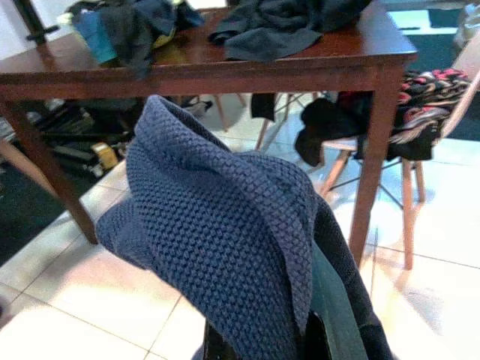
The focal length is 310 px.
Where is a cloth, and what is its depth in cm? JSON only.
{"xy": [223, 224], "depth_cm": 6.1}
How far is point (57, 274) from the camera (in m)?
1.109
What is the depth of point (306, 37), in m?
0.598
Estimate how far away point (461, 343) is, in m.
0.764
